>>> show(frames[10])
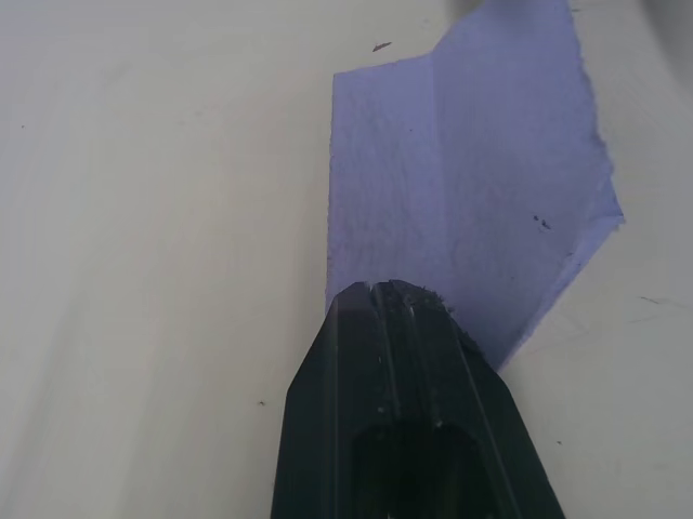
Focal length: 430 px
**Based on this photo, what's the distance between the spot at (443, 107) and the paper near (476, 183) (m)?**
0.030

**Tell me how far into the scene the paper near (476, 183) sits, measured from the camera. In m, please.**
0.105

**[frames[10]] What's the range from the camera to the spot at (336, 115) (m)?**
0.136

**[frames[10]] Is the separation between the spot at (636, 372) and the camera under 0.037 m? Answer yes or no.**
no

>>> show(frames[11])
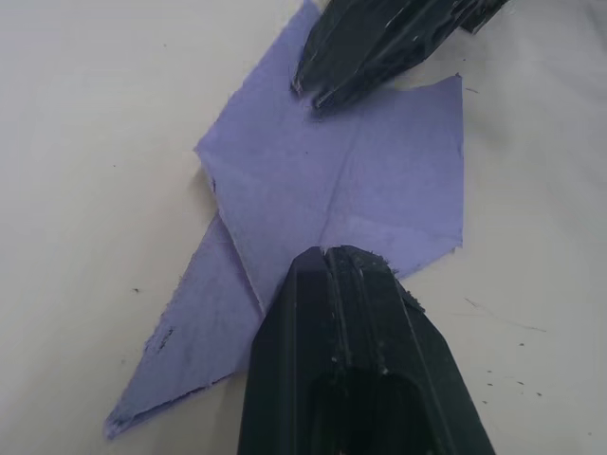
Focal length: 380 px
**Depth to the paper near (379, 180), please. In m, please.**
0.112

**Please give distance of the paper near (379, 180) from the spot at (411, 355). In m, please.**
0.064

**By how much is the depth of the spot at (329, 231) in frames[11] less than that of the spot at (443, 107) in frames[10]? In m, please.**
0.021

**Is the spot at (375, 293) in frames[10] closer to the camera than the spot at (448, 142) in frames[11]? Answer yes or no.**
yes

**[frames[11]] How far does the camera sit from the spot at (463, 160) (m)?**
0.126

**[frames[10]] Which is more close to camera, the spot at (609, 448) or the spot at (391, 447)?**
spot at (391, 447)

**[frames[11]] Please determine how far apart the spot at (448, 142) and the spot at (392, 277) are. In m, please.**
0.075

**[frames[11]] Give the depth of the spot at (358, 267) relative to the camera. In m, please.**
0.074

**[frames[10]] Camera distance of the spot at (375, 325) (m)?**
0.070

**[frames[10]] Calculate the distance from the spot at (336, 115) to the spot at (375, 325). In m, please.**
0.087

